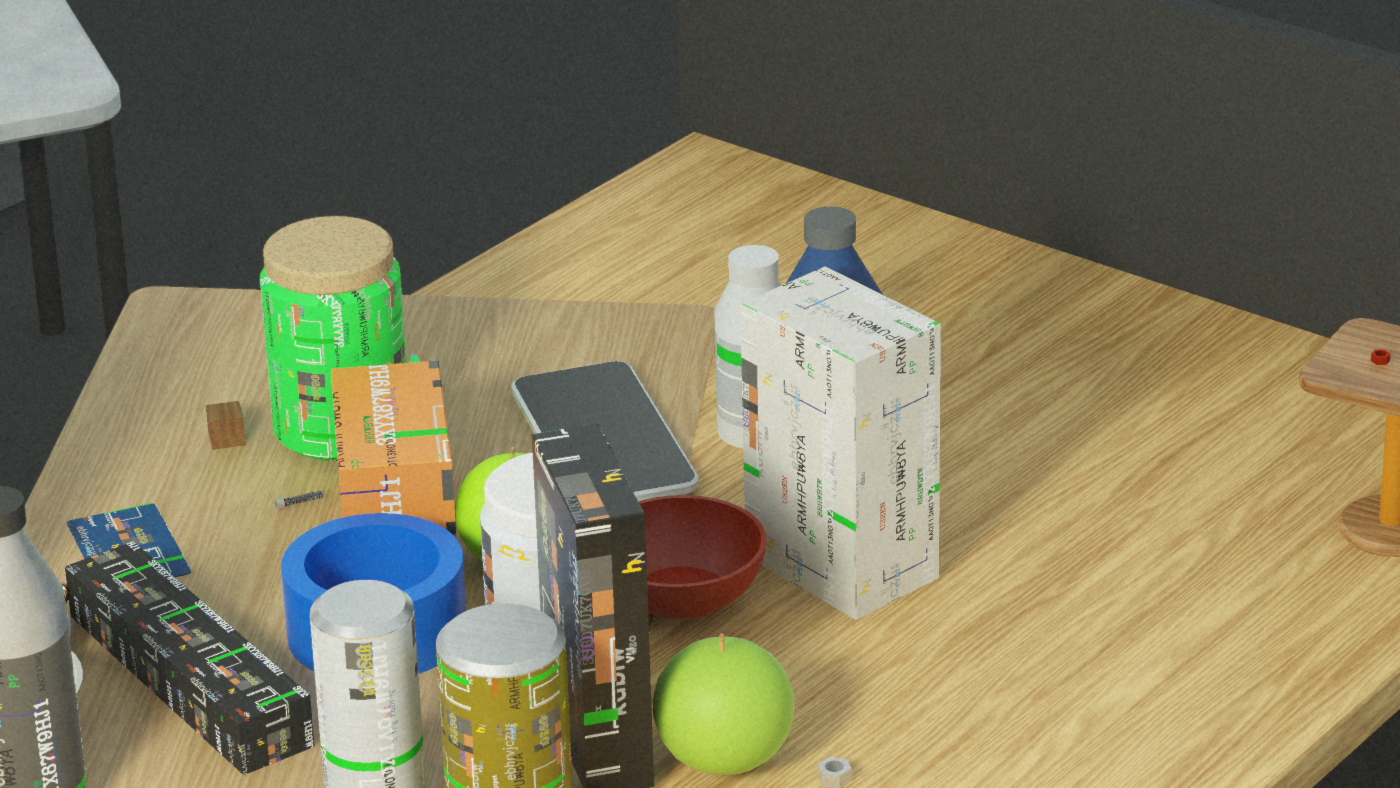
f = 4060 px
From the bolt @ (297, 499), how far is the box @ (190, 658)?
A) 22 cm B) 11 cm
A
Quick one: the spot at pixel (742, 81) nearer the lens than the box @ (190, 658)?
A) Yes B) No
B
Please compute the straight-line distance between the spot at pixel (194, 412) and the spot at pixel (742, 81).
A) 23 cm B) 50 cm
B
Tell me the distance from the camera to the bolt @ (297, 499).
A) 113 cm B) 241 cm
B
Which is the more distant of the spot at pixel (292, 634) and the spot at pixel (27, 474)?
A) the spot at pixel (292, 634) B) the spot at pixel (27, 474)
B
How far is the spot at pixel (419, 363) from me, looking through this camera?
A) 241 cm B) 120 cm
A
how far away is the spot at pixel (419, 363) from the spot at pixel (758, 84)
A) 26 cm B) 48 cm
B
